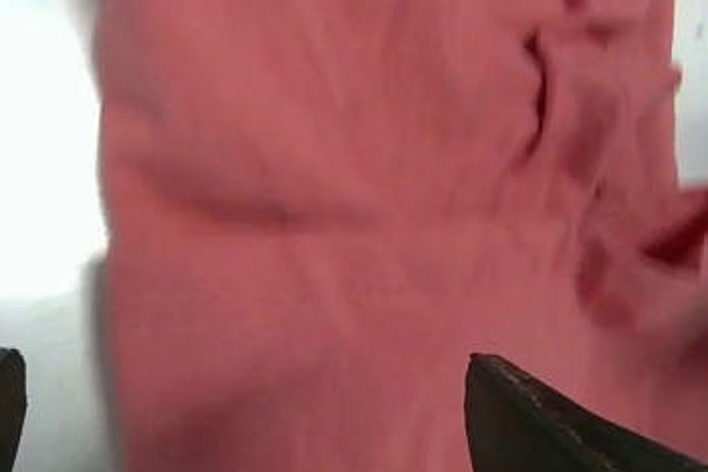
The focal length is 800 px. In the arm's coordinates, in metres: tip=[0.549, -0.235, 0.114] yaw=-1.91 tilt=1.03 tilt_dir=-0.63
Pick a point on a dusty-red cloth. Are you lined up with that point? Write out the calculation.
Dusty-red cloth: at (390, 77)
Going straight down, the gripper lands at: (121, 360)
Error right in the picture ≈ 0.089 m
Error up in the picture ≈ 0.096 m
Picture right, in the arm's axes = (cos(yaw), sin(yaw)) = (cos(-1.91), sin(-1.91)) = (-0.333, -0.943)
Picture up, in the arm's axes = (-sin(yaw), cos(yaw)) = (0.943, -0.333)
Move = error right × picture right + error up × picture up = 0.089 × (-0.333, -0.943) + 0.096 × (0.943, -0.333) = (0.061, -0.116) m
Target = tip + move = (0.549, -0.235) + (0.061, -0.116) = (0.610, -0.351) m
Length of the move = √(0.061² + (-0.116)²) = 0.131 m
Lined up (within 0.02 m)? 0.131 ≥ 0.02, so no
